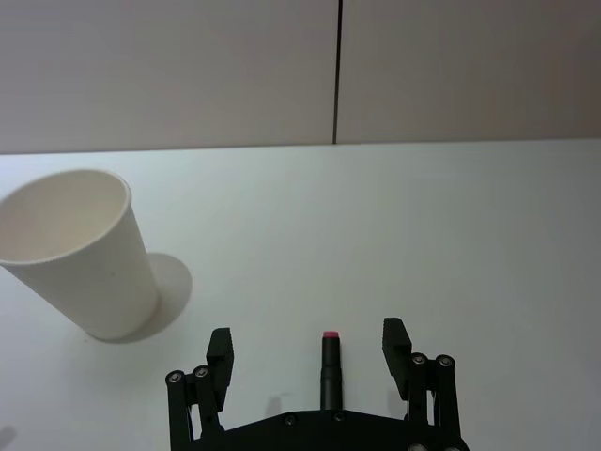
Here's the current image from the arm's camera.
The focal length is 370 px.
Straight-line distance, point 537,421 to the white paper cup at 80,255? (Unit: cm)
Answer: Around 29.9 centimetres.
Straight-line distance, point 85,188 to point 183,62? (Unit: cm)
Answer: Around 21.5 centimetres.
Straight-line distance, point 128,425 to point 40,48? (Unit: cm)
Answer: Around 37.1 centimetres.
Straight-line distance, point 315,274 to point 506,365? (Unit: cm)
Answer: Around 16.0 centimetres.
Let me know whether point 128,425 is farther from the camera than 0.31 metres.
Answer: No.
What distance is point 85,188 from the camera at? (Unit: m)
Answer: Around 0.242 metres.
